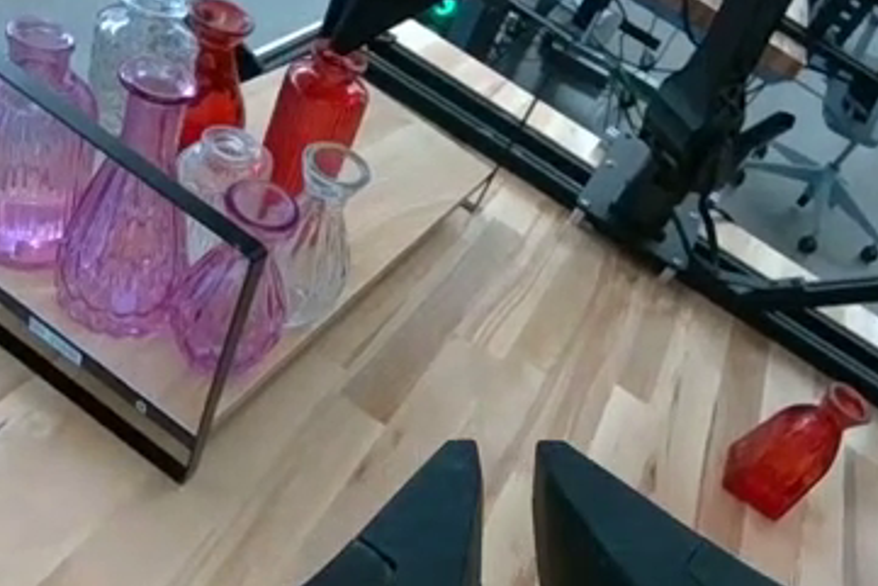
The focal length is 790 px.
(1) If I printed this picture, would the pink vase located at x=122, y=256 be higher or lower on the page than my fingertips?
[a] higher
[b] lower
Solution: a
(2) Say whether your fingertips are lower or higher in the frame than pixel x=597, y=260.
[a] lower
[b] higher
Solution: a
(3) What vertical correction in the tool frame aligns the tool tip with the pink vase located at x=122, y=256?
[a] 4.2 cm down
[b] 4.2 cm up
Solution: a
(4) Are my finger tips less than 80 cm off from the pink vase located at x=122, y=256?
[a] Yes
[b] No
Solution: a
